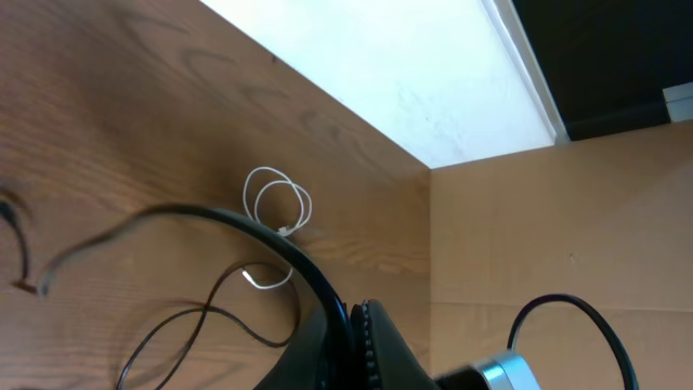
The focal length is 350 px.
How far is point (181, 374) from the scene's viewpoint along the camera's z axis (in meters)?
0.447

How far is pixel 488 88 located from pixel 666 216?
0.482m

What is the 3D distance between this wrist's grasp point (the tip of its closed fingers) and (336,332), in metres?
0.018

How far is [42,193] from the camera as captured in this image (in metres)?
0.364

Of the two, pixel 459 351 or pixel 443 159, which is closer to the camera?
pixel 459 351

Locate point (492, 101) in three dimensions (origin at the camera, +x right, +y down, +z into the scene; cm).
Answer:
(31.3, -20.6, 76.7)

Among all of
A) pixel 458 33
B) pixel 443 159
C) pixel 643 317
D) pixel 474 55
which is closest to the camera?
pixel 458 33

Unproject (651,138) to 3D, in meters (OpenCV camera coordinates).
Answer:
(0.706, -0.134, 0.813)

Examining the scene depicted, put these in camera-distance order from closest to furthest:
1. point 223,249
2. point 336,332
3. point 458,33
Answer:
1. point 336,332
2. point 223,249
3. point 458,33

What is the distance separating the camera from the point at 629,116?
832 millimetres

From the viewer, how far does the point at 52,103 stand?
0.381 meters

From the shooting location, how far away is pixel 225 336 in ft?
1.648

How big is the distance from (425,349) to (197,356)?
65.5cm

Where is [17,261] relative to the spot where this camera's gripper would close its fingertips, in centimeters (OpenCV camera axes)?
(-32.4, 3.1, 24.7)

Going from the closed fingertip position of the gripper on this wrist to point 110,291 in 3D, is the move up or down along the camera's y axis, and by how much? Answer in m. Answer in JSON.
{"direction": "down", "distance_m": 0.077}

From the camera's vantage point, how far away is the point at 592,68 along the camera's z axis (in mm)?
749

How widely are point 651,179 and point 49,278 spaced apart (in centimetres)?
109.2

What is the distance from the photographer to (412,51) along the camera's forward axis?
2.069ft

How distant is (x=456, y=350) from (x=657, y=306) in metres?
0.451

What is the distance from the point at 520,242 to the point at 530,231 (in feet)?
0.122

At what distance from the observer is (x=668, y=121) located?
0.804m

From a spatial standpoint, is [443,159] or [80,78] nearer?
[80,78]

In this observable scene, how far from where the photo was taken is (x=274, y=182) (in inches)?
24.03

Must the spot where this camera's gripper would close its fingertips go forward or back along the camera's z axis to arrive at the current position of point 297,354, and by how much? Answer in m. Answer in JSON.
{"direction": "back", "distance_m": 0.030}

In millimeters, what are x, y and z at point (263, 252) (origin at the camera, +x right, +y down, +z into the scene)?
(-139, 94, 575)

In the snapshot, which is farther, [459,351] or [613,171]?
[459,351]

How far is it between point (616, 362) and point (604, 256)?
22.4 cm
